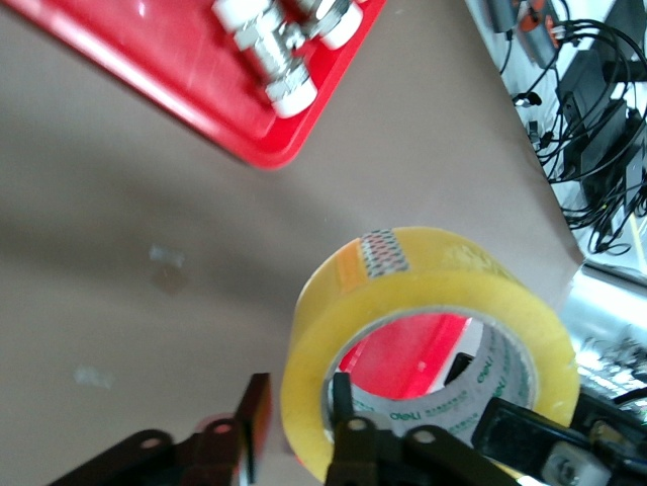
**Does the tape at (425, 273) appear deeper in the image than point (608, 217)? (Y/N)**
N.

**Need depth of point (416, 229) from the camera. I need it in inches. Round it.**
Roughly 6 in.

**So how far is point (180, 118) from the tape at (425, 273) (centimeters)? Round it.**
Roughly 29 cm.

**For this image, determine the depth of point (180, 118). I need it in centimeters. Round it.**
Roughly 33 cm.

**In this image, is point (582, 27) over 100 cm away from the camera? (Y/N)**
N.

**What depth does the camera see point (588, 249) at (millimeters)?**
Roughly 1020 mm.

